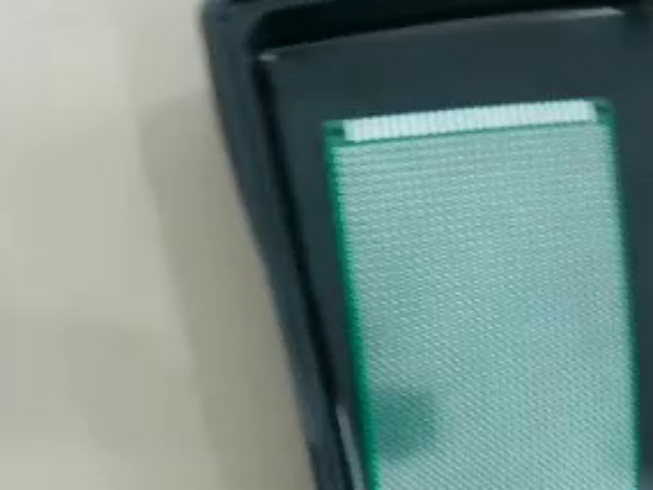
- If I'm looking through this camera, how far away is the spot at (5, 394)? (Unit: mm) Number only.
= 209
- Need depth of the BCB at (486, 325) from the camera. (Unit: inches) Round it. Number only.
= 9
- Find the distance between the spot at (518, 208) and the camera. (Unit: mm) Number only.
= 222
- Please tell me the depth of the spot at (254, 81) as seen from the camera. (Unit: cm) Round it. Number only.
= 19
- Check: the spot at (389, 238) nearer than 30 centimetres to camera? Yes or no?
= Yes.
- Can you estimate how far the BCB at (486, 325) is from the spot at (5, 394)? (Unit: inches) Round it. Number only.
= 5
